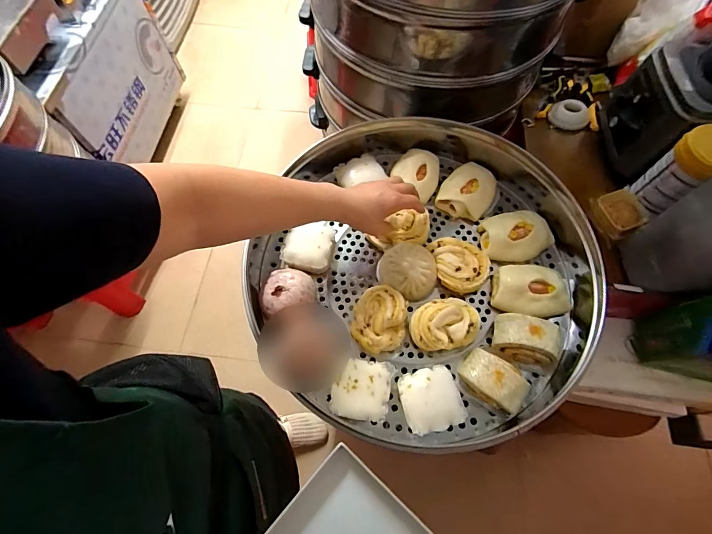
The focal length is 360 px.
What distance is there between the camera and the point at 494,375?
495mm

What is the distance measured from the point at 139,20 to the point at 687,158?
5.870ft

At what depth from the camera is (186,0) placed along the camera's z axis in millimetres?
1922

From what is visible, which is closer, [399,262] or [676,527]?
[399,262]

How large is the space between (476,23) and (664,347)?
0.656 metres

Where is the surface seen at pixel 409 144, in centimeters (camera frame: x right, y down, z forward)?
(10.1, -23.2, 69.1)

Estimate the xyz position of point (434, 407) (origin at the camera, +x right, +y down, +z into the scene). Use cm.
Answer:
(10.6, 19.0, 49.3)

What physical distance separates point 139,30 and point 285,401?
151.1 cm

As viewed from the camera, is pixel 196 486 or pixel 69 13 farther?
pixel 69 13

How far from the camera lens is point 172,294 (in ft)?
4.703

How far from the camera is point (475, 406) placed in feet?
1.784

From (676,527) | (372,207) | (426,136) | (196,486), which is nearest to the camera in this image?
(196,486)

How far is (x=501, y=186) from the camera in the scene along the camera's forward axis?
68.7 centimetres

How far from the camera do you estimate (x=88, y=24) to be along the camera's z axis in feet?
3.978

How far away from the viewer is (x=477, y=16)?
1.793 feet

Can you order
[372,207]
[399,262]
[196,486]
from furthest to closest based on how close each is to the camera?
[399,262] → [372,207] → [196,486]

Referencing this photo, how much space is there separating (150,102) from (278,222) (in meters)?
1.556

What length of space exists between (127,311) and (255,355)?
1.767ft

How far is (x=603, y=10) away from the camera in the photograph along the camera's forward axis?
0.884 m

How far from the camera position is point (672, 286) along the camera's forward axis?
664 millimetres

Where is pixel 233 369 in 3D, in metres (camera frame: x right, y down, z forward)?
(-0.438, 0.366, 1.307)

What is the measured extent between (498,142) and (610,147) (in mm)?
393
